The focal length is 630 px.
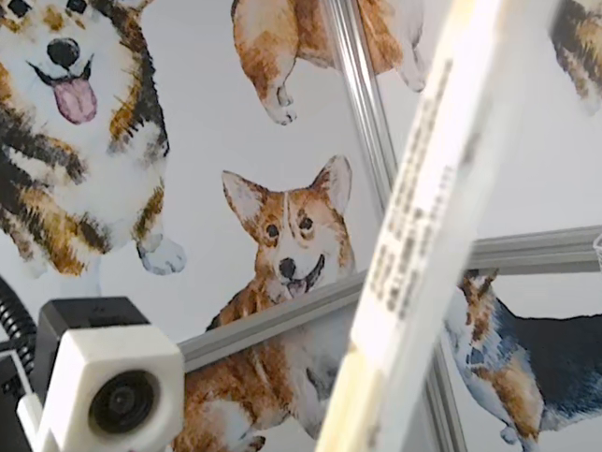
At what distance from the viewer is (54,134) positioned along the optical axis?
0.694 meters

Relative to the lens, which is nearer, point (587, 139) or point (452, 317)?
point (587, 139)

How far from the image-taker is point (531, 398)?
80.8cm

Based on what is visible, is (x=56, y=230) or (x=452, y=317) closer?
(x=56, y=230)

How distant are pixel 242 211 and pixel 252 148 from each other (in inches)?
3.09

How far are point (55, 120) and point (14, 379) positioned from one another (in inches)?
20.59

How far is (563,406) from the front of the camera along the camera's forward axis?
77.1 centimetres

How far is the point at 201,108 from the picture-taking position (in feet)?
2.579

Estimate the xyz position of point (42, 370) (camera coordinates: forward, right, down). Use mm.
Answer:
(188, -76, 39)

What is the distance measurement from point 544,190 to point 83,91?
0.538 m

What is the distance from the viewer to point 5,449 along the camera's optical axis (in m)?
0.220

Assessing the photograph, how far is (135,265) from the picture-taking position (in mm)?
727

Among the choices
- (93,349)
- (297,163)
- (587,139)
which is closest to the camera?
(93,349)

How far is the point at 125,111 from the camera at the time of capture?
737 mm

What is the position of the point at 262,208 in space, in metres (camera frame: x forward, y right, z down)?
(0.817, -0.050, -0.021)

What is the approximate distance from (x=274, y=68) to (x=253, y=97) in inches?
2.05

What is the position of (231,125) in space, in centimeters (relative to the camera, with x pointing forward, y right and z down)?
(80.4, -8.8, -11.9)

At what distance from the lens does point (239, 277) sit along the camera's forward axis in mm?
791

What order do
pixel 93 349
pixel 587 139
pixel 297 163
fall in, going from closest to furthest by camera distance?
pixel 93 349 < pixel 587 139 < pixel 297 163

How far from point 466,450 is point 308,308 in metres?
0.332

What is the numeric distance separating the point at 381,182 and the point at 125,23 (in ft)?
1.307

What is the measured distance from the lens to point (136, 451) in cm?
17.7
